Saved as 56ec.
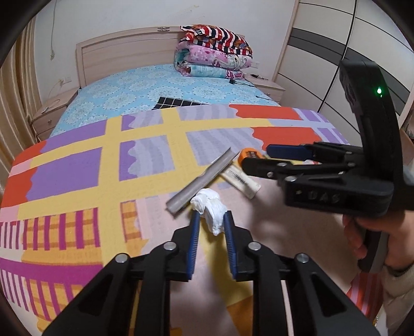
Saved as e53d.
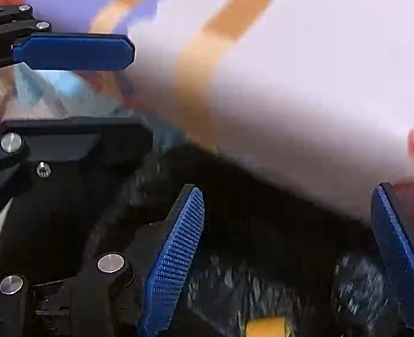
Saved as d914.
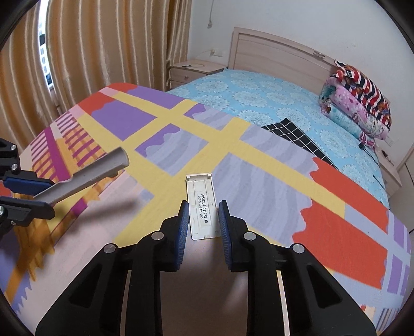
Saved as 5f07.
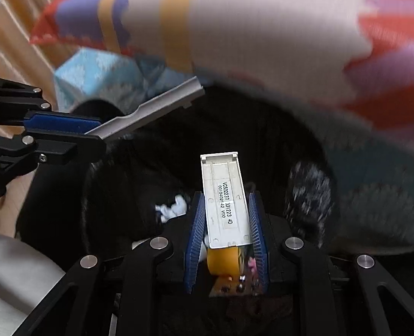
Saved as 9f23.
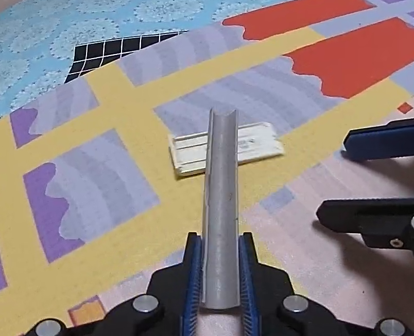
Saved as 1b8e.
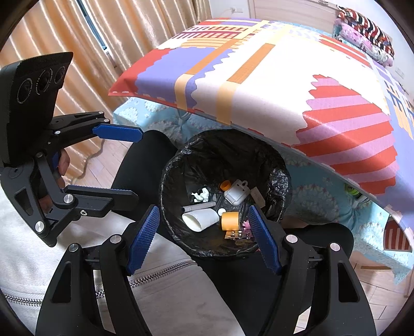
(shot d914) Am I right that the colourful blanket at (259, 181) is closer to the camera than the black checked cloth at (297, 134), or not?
Yes.

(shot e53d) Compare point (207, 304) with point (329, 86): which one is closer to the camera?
Point (329, 86).

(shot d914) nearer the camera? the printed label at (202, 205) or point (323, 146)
The printed label at (202, 205).

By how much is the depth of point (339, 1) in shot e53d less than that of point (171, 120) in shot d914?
0.036 meters.

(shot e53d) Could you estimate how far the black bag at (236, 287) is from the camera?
0.402 meters.

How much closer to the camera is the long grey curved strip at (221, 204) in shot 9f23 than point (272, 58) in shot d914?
1.070 meters.

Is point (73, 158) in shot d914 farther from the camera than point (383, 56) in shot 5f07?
Yes.

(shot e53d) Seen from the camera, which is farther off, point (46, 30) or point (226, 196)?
Point (226, 196).

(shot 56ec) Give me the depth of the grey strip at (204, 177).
0.153 meters.

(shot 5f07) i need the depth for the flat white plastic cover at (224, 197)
0.128 meters.

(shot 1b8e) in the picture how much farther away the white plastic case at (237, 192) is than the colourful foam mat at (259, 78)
0.195 meters.

